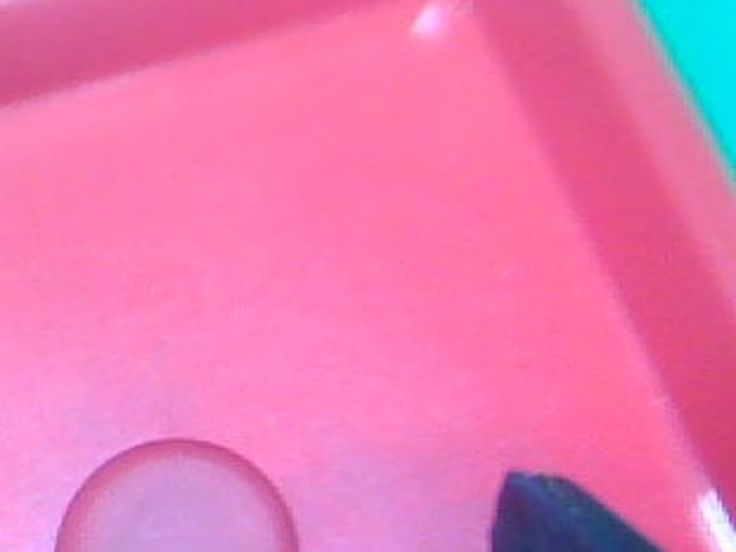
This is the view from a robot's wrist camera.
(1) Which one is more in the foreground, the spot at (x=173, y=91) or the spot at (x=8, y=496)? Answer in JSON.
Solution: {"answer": "spot at (x=8, y=496)"}
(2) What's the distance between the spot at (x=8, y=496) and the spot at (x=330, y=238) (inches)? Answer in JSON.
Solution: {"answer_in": 3.9}
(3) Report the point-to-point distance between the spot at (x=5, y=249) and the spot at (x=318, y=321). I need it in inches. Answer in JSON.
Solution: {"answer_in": 3.0}
